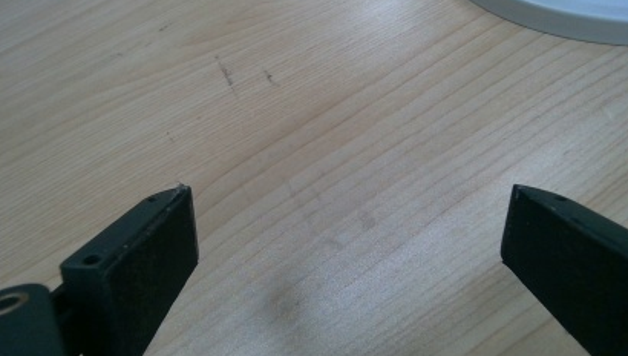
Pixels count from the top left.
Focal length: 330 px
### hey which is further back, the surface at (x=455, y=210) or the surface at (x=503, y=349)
the surface at (x=455, y=210)

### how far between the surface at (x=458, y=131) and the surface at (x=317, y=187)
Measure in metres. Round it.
0.07 m

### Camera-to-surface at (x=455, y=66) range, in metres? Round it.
0.17 m

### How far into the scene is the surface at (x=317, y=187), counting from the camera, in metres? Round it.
0.15 m

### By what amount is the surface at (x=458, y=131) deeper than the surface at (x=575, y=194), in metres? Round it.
0.02 m

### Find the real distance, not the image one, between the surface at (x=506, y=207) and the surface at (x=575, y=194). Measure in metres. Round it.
0.03 m

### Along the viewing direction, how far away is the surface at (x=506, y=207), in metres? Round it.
0.13 m

